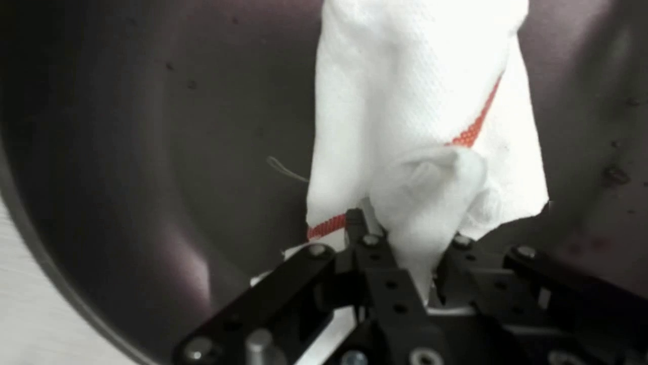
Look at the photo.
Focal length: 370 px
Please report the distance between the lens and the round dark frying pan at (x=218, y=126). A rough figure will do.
18 cm.
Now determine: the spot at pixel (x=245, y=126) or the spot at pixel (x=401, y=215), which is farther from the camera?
The spot at pixel (x=245, y=126).
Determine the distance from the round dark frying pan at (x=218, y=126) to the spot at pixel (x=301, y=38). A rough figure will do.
6 cm.
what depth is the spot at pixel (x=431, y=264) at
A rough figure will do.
13 cm.
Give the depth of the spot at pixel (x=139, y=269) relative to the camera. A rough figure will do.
20 cm.
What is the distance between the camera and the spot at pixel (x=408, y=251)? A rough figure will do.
13 cm.
